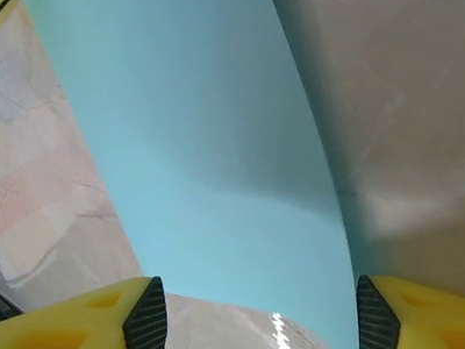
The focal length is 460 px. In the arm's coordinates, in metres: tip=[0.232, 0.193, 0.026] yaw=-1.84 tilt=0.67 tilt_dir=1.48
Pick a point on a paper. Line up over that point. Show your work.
Paper: pixel (177, 79)
Going straight down, the gripper lands at: (307, 246)
Gap right in the image ~ -0.037 m
Gap up in the image ~ 0.031 m
Image right, in the arm's axes = (cos(yaw), sin(yaw)) = (cos(-1.84), sin(-1.84)) = (-0.266, -0.964)
Image up, in the arm's axes = (-sin(yaw), cos(yaw)) = (0.964, -0.266)
Move = gap right * image right + gap up * image up = -0.037 * (-0.266, -0.964) + 0.031 * (0.964, -0.266) = (0.040, 0.027) m
Goal = tip + move = (0.232, 0.193) + (0.040, 0.027) = (0.272, 0.220) m
Length of the move = sqrt(0.040**2 + 0.027**2) = 0.048 m
Lined up before the move (within 0.02 m)? 0.048 >= 0.02, so no
